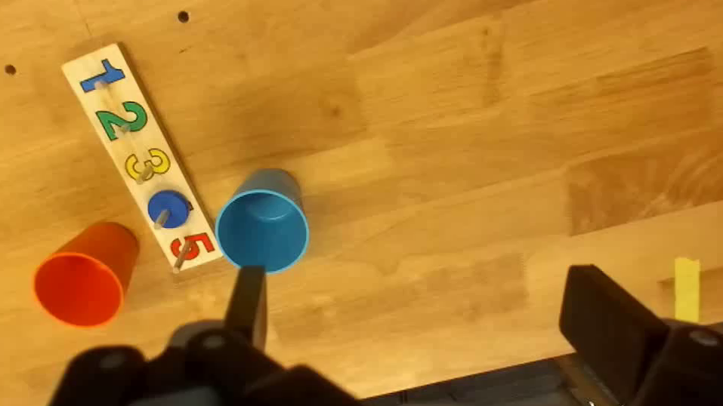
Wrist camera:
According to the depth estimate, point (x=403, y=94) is 49.8 cm from the camera.
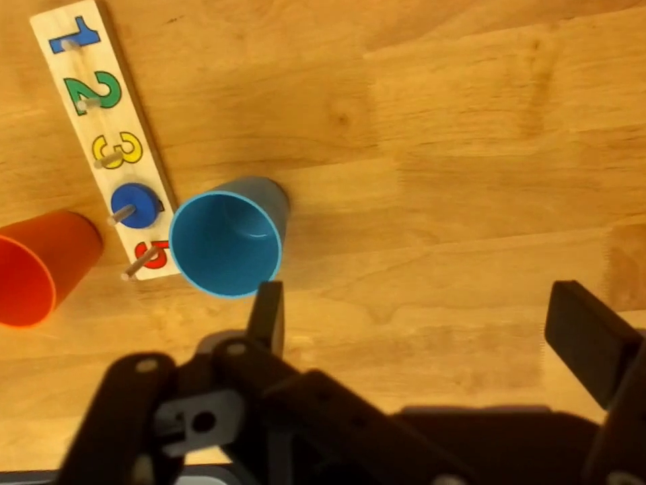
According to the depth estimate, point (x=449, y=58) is 34.7 cm from the camera.
